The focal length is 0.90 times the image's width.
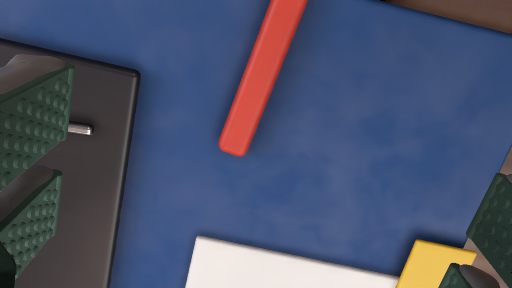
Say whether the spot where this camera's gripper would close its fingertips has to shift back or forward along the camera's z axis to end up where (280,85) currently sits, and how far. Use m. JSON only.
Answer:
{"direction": "forward", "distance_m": 0.190}

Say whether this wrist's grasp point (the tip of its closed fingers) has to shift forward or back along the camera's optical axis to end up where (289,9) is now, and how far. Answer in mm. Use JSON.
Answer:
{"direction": "forward", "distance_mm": 160}

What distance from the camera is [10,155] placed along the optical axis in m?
0.091

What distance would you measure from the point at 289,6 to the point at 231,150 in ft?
0.344

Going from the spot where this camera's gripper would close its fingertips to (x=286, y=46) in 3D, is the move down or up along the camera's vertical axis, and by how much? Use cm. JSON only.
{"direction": "up", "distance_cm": 7.9}

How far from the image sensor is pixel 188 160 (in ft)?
1.116

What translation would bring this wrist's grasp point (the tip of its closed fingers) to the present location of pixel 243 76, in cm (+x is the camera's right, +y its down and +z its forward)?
(-1.2, -6.1, 18.0)

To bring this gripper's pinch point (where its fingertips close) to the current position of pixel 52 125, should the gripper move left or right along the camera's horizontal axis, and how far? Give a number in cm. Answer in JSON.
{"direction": "left", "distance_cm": 5.2}

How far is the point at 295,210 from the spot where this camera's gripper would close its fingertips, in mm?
231

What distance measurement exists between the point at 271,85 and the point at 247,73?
0.018m

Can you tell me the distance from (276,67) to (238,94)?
0.032 meters

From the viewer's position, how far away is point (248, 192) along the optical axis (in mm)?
349

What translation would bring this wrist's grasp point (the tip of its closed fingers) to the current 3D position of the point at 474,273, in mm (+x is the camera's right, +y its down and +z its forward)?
(58, 20, 1)

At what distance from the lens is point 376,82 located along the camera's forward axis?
317mm

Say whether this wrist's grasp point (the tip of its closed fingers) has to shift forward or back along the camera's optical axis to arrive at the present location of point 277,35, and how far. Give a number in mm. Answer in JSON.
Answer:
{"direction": "forward", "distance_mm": 166}

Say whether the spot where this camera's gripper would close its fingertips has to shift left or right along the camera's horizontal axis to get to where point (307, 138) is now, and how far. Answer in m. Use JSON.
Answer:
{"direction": "right", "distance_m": 0.034}

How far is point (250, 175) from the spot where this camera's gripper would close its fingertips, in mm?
216

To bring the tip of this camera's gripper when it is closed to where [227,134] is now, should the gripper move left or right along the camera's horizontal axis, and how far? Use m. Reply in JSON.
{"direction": "left", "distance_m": 0.023}

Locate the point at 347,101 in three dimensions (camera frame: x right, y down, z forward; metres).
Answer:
(0.064, -0.030, 0.322)

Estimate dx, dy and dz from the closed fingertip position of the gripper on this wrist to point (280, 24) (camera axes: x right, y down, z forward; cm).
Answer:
(1.2, -9.2, 16.4)
